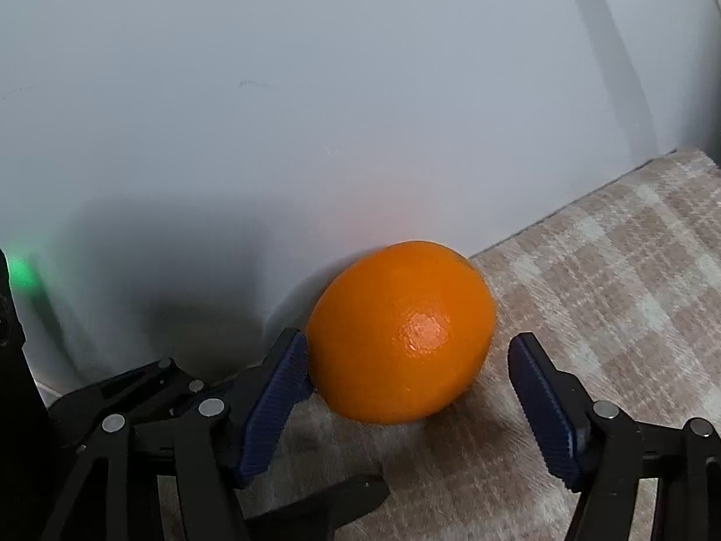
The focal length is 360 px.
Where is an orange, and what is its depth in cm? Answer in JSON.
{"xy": [400, 332], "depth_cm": 10.2}
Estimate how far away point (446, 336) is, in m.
0.11
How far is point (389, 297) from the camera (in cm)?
10.6
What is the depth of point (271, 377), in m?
0.08
